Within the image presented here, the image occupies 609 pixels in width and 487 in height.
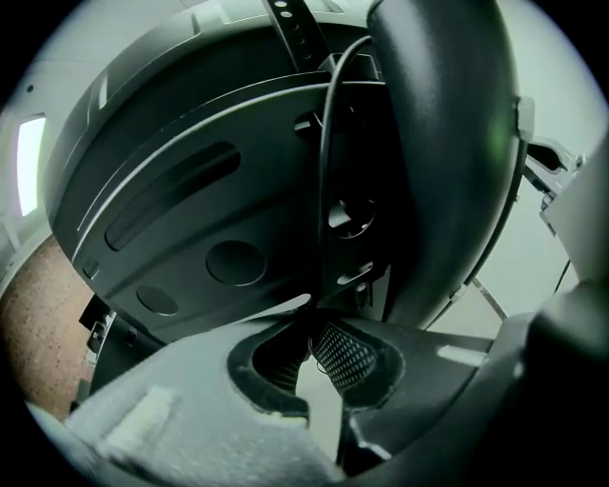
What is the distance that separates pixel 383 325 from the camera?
72mm

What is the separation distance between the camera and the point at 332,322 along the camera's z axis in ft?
0.285
